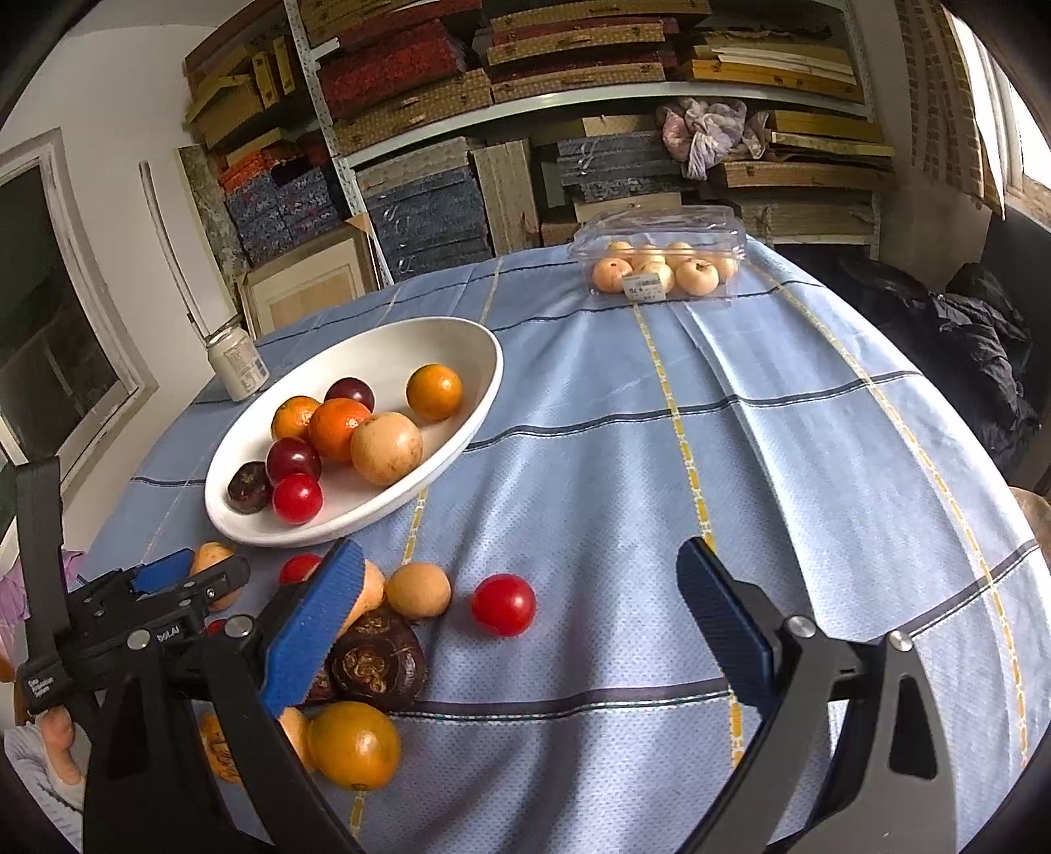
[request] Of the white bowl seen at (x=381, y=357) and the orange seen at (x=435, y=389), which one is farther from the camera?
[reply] the white bowl
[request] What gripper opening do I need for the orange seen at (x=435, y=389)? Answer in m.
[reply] 0.038 m
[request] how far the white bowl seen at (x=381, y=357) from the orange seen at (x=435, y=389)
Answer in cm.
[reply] 14.2 cm
